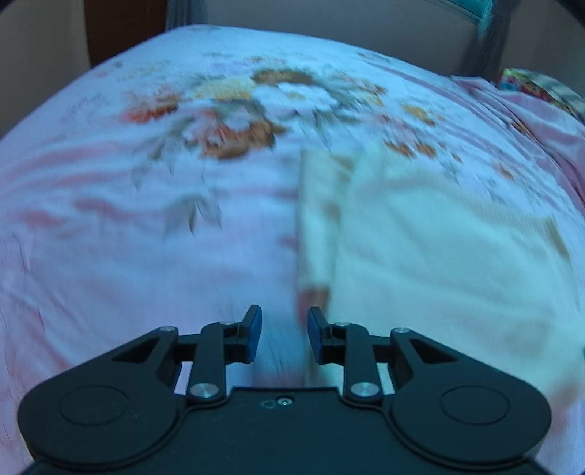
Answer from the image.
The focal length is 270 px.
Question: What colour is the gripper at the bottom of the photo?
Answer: Black

Question: From the camera, how far is the cream knitted garment at (x=438, y=263) in cm?
Answer: 20.4 cm

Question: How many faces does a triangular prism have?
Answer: Five faces

Question: what's the real distance the cream knitted garment at (x=438, y=263) to the point at (x=256, y=144)
Give it in cm.
Answer: 22.6 cm

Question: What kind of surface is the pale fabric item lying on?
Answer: It is lying on a soft bedspread with a floral pattern.

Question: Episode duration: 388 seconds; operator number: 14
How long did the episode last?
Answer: The episode lasted 388 seconds.

Question: Find the distance between the point at (x=95, y=131) and the camera. Give it in cm.
Answer: 29.0 cm

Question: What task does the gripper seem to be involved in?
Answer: It seems to be handling or folding a piece of pale fabric.

